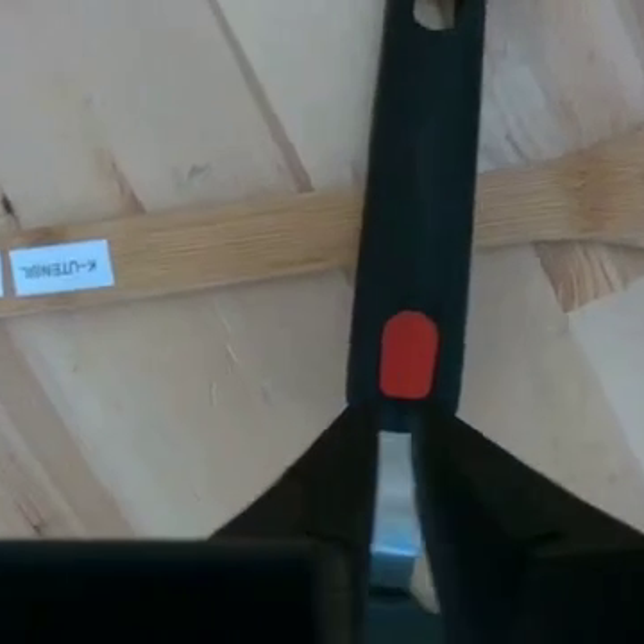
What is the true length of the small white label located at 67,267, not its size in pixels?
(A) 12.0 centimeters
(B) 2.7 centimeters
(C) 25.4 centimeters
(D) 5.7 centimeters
B
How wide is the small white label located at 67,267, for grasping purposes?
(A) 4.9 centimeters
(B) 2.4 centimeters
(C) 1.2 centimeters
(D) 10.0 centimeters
C
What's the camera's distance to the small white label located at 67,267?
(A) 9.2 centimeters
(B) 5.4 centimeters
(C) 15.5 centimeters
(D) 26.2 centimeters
C
